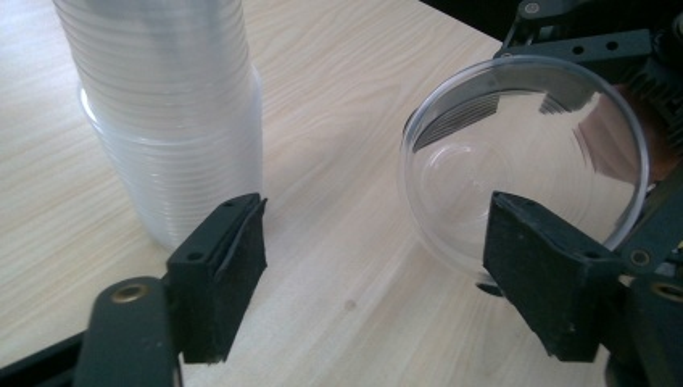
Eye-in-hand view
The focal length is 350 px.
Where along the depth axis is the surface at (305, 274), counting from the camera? about 20.6 cm
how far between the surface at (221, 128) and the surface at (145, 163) about 3.4 cm
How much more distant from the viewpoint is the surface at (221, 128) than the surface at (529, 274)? about 5.7 cm
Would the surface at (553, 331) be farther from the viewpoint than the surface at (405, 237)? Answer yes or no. no
